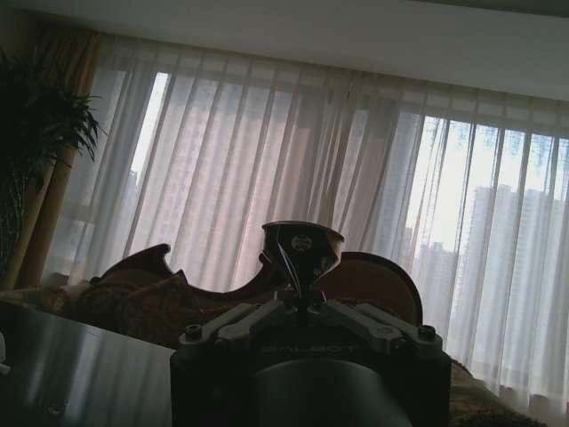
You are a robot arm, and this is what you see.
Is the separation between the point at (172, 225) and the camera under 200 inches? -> Yes.
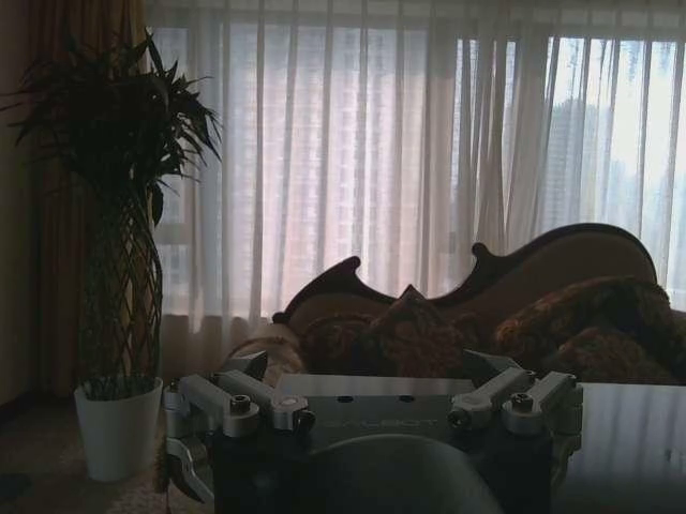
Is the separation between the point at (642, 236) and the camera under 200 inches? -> Yes.
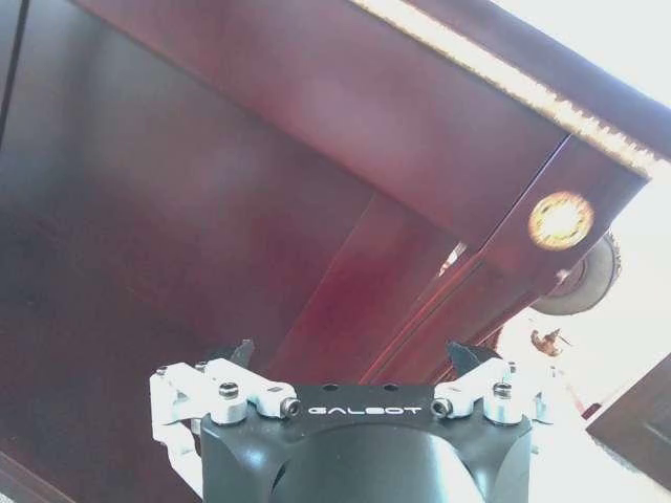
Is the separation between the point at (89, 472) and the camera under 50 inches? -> Yes.
